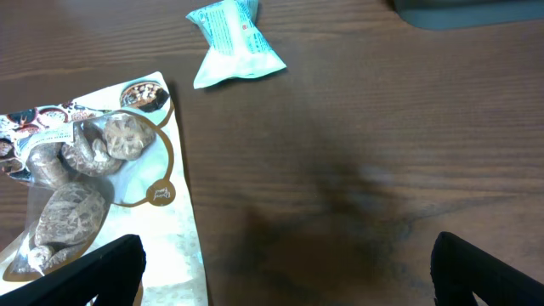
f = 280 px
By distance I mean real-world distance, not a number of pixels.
Distance (the point at <14, 45>, the point at <110, 155>): 12.4 in.
Distance (the point at <467, 273>, the point at <291, 252>): 5.4 in.
Distance (the point at <94, 13>, the point at <343, 85>): 14.8 in.
camera range to the point at <276, 264>: 7.6 in.
